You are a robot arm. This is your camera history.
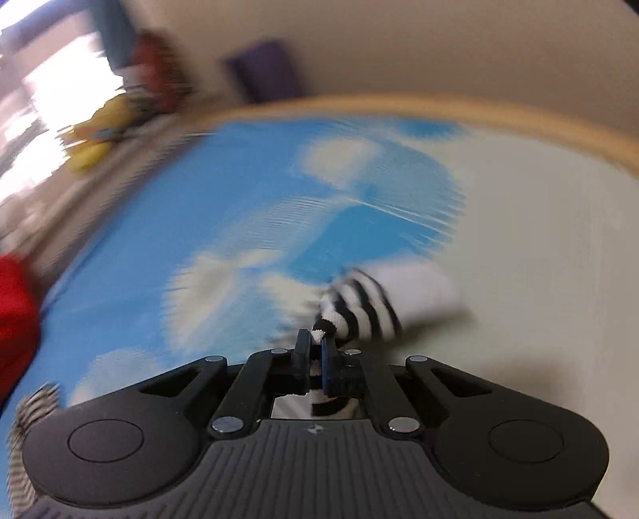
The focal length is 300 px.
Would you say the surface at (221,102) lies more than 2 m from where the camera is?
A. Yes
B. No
B.
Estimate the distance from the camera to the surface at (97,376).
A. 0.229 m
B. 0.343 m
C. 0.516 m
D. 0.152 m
B.
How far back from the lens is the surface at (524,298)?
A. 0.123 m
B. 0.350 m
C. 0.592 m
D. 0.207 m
D.
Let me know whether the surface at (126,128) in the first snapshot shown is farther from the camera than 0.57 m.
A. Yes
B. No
A.
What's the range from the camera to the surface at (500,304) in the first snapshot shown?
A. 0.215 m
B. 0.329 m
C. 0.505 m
A.
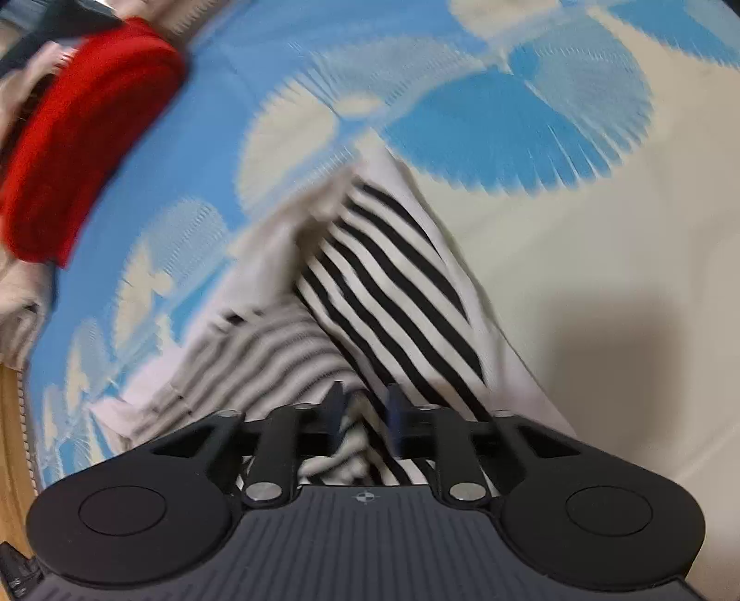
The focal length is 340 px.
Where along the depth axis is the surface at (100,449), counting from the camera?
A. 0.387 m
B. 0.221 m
A.
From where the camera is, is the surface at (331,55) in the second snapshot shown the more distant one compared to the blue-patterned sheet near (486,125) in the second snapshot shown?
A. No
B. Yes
B.
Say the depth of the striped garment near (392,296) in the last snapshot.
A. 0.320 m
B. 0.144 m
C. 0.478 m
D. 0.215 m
D.
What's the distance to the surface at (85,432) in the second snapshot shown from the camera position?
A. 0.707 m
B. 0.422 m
B.
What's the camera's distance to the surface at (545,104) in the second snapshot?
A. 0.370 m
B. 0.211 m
B.
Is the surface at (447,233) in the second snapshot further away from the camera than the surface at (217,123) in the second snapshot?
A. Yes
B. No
B.
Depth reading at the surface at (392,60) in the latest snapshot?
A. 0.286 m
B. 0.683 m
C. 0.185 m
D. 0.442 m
A.
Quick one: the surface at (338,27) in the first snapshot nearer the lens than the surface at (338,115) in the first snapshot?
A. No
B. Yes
A.
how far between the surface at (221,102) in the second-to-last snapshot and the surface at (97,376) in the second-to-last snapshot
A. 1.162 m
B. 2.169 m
A.
